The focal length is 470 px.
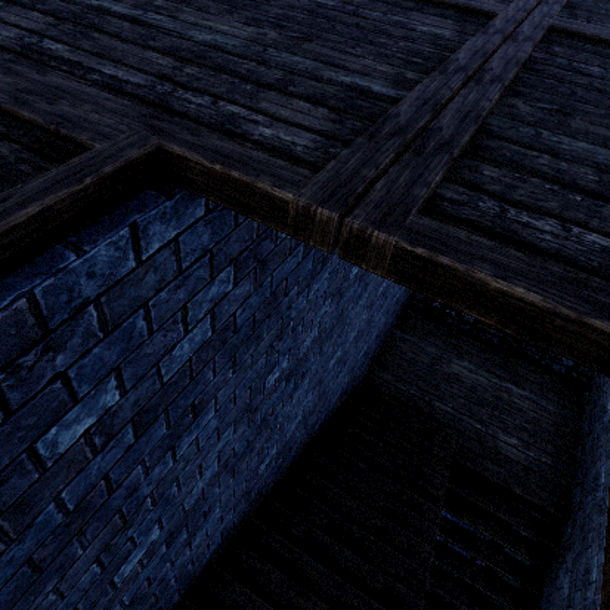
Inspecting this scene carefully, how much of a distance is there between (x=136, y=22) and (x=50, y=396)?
203 centimetres

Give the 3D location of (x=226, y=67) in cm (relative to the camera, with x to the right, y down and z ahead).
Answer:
(-37, -112, 212)

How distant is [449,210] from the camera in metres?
1.49

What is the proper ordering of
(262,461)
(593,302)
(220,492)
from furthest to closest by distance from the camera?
(262,461), (220,492), (593,302)

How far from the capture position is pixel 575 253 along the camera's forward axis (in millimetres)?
1403

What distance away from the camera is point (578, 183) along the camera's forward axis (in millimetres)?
1695

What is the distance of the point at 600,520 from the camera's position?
7.09m

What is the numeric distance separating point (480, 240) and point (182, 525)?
2.91 metres

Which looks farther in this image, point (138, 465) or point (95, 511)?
point (138, 465)

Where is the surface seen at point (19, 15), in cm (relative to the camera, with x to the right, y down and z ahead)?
(-149, -152, 233)

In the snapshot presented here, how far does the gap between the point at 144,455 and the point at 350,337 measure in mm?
4120

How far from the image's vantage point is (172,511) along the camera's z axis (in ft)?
9.88

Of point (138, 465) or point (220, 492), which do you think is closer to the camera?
point (138, 465)

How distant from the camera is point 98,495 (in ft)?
6.83

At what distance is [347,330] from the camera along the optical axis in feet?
18.9

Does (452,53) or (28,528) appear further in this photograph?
(452,53)

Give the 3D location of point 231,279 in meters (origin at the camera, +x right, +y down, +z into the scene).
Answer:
(-0.36, -0.13, 2.30)

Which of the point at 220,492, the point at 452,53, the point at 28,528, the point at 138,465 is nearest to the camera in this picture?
the point at 28,528

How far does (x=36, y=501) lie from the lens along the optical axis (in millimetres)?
1701

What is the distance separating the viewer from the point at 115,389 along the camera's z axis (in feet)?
6.00

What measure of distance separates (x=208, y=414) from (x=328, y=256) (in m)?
1.50

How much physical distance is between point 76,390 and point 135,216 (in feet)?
2.07

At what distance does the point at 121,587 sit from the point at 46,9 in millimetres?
3264
